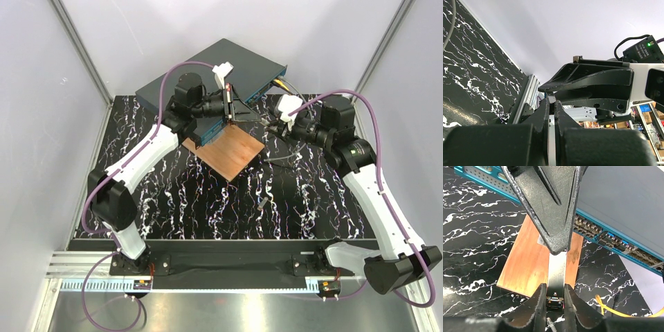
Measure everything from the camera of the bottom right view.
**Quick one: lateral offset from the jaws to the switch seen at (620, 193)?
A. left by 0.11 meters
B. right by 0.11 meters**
B. right by 0.11 meters

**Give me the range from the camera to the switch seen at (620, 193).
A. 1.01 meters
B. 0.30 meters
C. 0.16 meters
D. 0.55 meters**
B. 0.30 meters

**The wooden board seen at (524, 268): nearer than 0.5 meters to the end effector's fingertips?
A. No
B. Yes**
B. Yes

